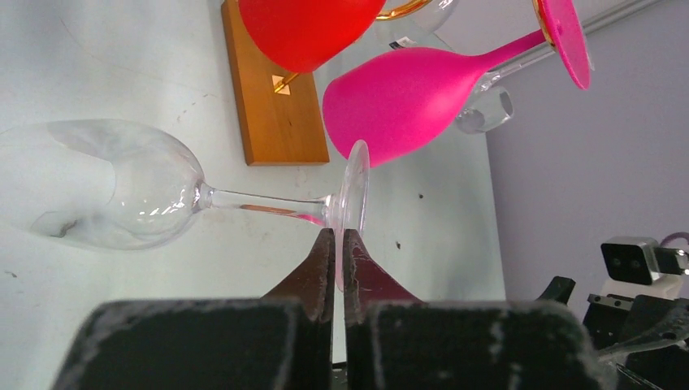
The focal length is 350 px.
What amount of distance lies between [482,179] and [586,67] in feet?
2.25

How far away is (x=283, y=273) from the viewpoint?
425mm

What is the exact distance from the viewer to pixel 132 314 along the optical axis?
1.33 inches

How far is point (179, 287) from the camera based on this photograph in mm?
342

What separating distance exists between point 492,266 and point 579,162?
325 millimetres

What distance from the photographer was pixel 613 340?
1.047ft

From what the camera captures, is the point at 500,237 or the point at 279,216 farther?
the point at 500,237

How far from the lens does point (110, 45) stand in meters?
0.34

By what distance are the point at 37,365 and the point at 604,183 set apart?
98.0 centimetres

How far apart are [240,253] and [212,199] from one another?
23.6cm

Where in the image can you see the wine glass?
(162,187)

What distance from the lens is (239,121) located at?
0.42 meters

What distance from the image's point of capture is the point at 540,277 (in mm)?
842

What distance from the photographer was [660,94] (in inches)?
29.05

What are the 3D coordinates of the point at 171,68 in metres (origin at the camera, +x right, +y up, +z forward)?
(-0.193, 0.140, 0.381)

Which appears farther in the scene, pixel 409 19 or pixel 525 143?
pixel 525 143

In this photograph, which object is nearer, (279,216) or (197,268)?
(197,268)

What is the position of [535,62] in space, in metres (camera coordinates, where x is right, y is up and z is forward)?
(0.518, 0.367, 0.950)
